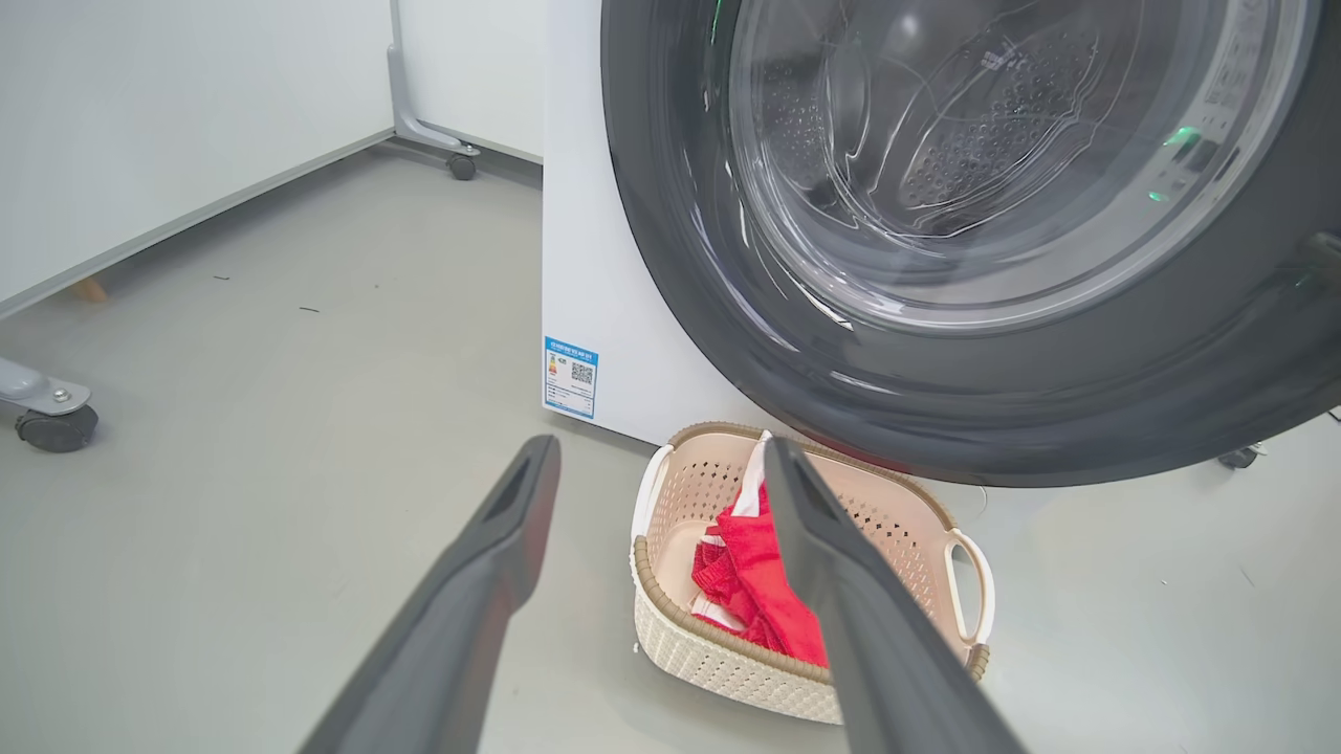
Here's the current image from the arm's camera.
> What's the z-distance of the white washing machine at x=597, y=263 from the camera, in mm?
Close to 479 millimetres.
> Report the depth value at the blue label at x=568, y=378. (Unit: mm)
Somewhere near 592 millimetres.
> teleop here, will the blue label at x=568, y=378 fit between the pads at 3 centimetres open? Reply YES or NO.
NO
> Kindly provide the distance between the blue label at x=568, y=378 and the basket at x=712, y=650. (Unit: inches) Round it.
They're about 13 inches apart.
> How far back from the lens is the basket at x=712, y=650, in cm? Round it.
Close to 35 centimetres.
